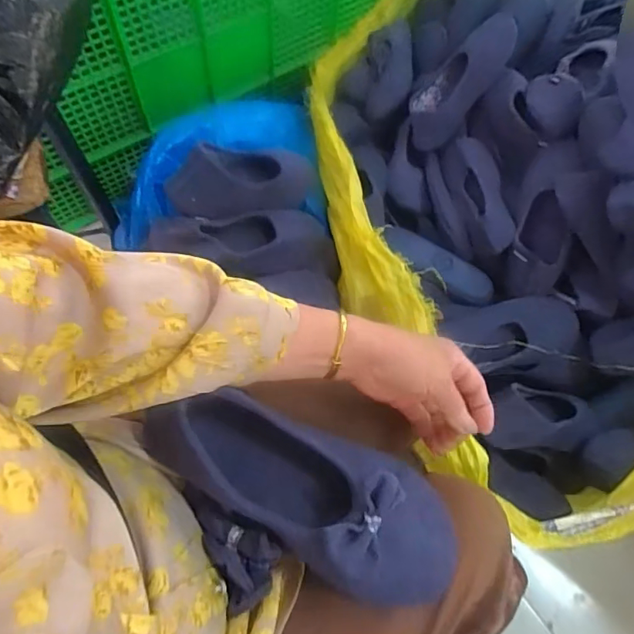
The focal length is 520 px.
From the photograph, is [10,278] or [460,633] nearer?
[10,278]

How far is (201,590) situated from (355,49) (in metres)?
1.09

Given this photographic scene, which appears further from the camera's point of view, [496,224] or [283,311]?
[496,224]

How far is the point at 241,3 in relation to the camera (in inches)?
36.07

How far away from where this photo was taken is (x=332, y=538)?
0.35 meters

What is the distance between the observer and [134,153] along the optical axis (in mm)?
1002

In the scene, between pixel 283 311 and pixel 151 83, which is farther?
pixel 151 83

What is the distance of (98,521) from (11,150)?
0.36m

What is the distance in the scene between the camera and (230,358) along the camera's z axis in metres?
0.35

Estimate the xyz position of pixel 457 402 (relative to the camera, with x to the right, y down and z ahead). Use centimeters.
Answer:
(11.3, 6.8, 41.3)

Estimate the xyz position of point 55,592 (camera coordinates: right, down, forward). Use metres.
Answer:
(-0.106, 0.111, 0.208)

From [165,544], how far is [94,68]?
788 millimetres

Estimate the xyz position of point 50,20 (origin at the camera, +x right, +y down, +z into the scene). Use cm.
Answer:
(-26.6, -29.6, 51.5)

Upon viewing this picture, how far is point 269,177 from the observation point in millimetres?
724

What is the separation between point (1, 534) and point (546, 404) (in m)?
0.74

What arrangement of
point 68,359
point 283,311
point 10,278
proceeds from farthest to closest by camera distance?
point 283,311
point 68,359
point 10,278

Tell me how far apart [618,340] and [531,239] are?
192 mm

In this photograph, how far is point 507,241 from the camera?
799 mm

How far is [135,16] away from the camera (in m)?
0.81

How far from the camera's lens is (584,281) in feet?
2.54

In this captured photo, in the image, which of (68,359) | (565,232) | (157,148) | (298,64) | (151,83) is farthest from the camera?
(298,64)

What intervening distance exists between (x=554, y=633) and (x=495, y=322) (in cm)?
49.6

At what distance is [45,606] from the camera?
205 mm
